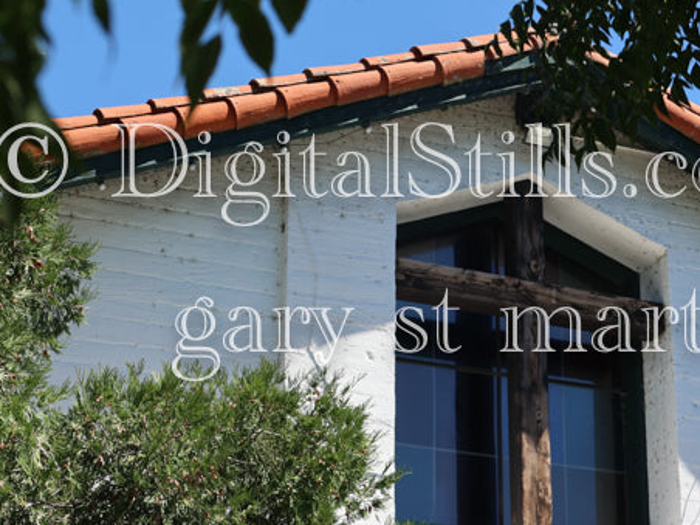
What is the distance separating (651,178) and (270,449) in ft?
16.9

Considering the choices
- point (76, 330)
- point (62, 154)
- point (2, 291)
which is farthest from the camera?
point (76, 330)

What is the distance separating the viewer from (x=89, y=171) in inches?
334

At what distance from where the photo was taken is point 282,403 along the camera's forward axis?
5.84 meters

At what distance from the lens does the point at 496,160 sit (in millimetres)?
9854

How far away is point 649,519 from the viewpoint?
9483 millimetres

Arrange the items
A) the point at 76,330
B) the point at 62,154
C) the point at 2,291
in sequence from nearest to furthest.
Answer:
the point at 62,154, the point at 2,291, the point at 76,330

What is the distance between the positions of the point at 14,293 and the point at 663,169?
19.1 ft

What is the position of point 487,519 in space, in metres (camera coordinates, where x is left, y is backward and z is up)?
(-0.82, -9.26, -1.53)

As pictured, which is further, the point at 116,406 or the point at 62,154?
the point at 116,406

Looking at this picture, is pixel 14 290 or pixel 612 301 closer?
pixel 14 290

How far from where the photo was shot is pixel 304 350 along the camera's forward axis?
29.0ft

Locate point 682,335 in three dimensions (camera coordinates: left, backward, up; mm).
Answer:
(-2105, -9772, -462)

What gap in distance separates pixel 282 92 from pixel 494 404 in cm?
238

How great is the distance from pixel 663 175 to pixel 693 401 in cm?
161

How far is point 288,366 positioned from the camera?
8.75 m

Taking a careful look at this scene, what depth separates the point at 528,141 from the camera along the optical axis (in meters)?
9.95

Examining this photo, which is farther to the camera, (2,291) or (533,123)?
(533,123)

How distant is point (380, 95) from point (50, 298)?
3.81 metres

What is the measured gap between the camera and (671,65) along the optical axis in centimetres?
636

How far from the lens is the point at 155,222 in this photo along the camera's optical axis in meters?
8.90

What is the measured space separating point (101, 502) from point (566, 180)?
5.21 m

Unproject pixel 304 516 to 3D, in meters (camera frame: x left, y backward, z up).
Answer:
(0.16, -5.67, -0.92)
